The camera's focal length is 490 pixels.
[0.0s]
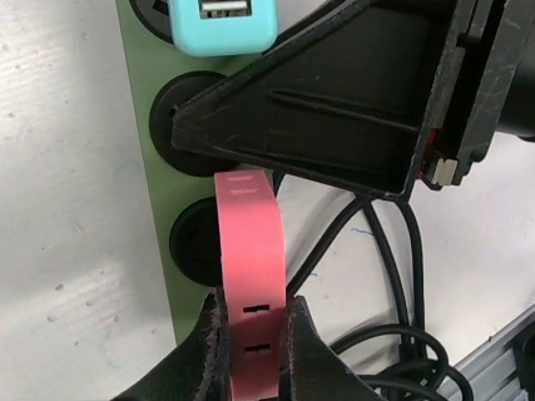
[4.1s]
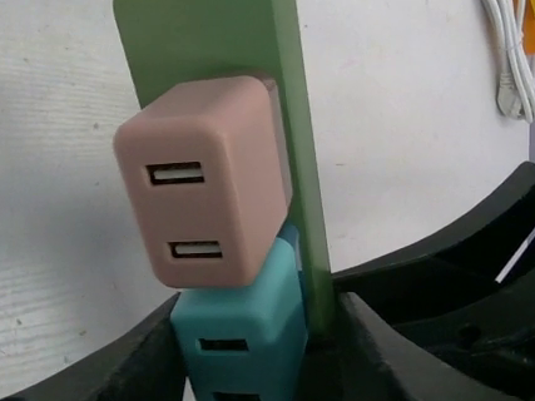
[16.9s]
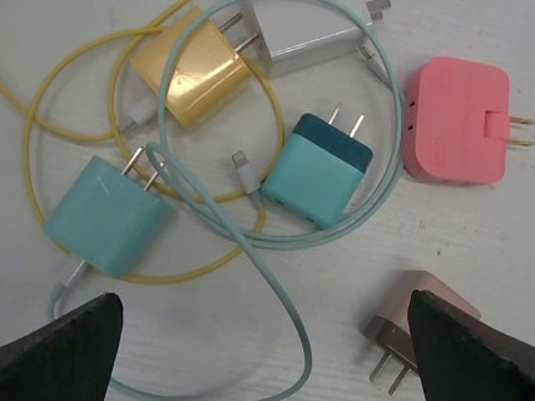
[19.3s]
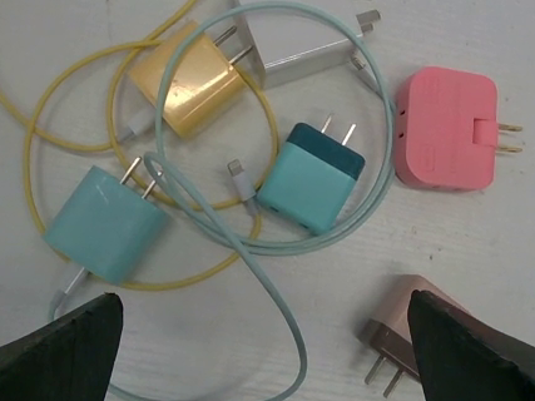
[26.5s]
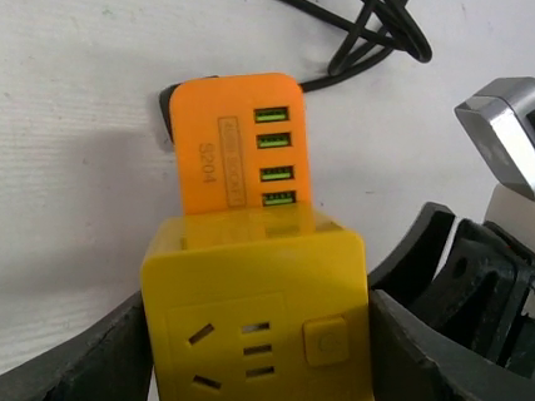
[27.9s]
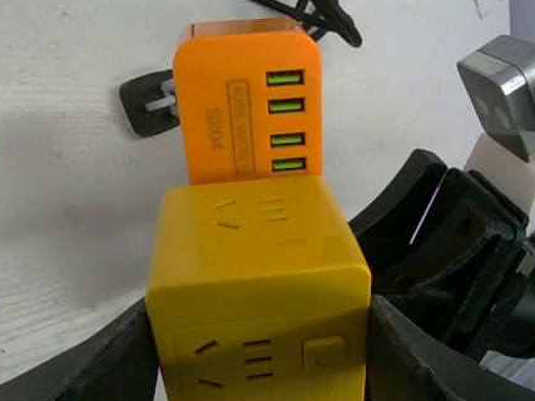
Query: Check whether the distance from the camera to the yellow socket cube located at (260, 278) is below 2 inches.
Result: no
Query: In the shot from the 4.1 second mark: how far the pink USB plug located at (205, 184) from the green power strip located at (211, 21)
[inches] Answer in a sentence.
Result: They're about 1.8 inches apart.
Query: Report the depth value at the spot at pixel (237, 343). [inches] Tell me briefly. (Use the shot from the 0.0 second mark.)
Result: Close to 5.2 inches.
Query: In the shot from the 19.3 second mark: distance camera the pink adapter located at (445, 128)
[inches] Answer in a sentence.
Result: The camera is 10.2 inches from the pink adapter located at (445, 128).
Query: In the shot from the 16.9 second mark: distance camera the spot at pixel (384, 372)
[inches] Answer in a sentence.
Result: I'd estimate 10.0 inches.
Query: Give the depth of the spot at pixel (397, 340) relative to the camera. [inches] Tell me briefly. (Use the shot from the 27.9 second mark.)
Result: Approximately 4.0 inches.
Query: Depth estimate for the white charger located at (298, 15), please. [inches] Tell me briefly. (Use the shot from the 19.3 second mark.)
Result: Around 9.7 inches.
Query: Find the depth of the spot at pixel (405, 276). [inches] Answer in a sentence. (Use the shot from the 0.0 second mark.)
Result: The camera is 13.0 inches from the spot at pixel (405, 276).
